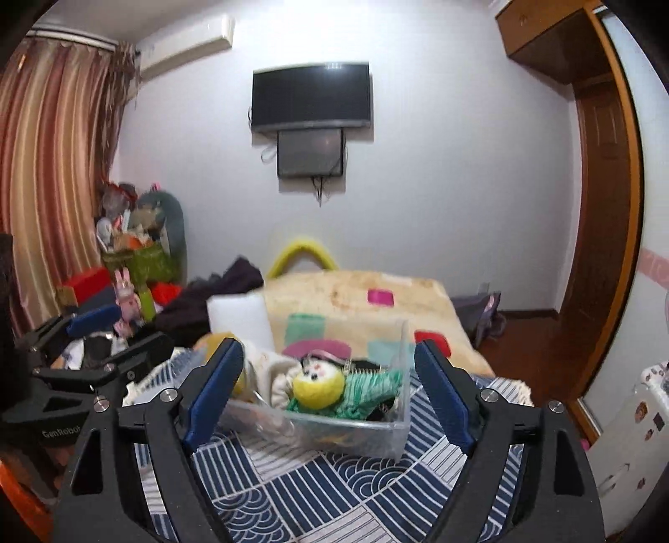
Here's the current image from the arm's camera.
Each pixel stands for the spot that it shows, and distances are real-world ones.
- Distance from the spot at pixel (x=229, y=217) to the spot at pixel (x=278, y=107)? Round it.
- Around 0.8 m, point to point.
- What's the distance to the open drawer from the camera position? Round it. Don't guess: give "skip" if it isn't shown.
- skip
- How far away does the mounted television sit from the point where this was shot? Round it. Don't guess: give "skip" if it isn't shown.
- Estimated at 1.3 m.
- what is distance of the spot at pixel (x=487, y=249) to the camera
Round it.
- Maybe 1.5 m.
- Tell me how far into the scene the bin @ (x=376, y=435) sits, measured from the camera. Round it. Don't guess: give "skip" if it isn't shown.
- Estimated at 0.2 m.
